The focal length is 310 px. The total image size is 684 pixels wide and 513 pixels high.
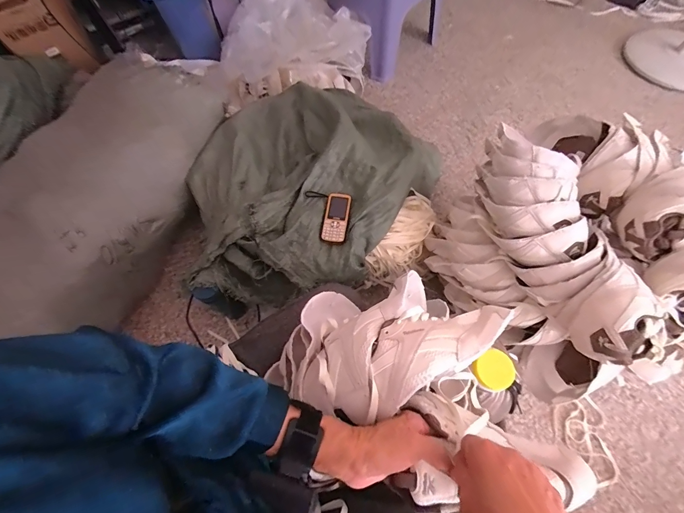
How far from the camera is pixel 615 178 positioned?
525 millimetres

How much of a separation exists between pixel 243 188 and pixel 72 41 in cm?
108.8

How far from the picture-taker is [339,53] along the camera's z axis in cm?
103.6

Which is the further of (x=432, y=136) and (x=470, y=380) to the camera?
(x=432, y=136)

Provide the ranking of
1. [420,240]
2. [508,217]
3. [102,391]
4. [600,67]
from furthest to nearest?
[600,67]
[420,240]
[508,217]
[102,391]

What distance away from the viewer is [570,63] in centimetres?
134.2

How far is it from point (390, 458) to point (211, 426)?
17.1cm

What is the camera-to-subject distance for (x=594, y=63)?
1.32 meters

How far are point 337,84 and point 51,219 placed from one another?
891 millimetres

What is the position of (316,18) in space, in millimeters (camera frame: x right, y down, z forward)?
(-88, -817, 1050)

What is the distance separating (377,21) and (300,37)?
29.4 cm

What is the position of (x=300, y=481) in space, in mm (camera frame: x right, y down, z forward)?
(-40, 216, 295)

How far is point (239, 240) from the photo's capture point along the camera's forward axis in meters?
0.70

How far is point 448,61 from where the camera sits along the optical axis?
4.131 feet

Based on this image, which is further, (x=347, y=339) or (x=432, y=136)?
(x=432, y=136)

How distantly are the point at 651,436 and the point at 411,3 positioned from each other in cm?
149.4

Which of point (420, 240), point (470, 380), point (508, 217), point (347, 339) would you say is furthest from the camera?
point (420, 240)

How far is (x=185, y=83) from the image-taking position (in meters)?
0.83

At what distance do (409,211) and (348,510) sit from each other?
0.56 meters

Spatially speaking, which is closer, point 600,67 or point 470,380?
point 470,380

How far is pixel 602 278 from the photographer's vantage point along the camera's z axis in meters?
0.46

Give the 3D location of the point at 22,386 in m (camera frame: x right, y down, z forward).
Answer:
(-0.189, 0.077, 0.182)

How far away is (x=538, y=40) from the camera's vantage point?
4.562 feet
